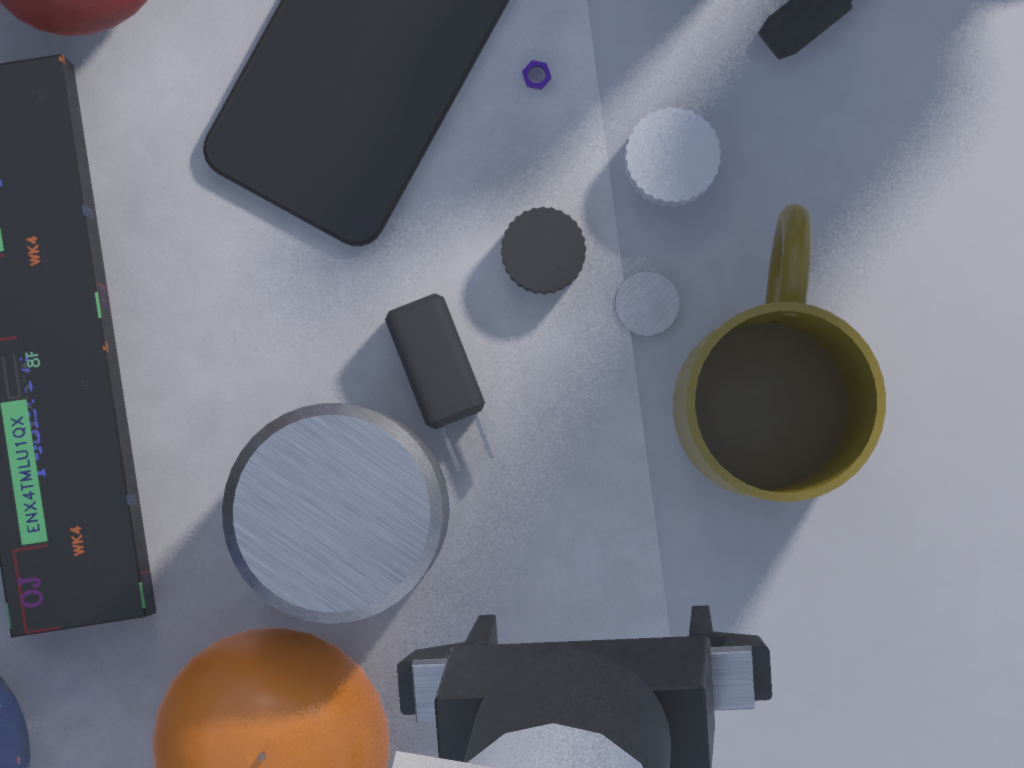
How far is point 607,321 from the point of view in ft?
4.34

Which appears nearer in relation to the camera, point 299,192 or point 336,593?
point 336,593

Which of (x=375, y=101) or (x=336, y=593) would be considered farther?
(x=375, y=101)

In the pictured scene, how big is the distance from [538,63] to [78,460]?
8.67 inches

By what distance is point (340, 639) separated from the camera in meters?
1.32

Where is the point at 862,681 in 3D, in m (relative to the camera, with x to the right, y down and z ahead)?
(0.128, 0.108, 1.322)

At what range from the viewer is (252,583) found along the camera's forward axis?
121.5 centimetres

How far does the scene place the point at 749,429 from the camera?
51.96 inches

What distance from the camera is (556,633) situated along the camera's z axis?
1321 millimetres

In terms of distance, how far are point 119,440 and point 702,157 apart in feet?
0.76

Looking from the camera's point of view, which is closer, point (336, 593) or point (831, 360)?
point (336, 593)

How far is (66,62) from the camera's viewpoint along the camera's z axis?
1.30 m

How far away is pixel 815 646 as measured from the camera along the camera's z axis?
1322 millimetres

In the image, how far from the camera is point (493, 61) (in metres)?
1.33

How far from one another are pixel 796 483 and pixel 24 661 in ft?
0.95

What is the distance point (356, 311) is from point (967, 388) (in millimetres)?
225

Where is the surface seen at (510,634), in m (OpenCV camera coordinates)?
(-0.001, 0.091, 1.322)
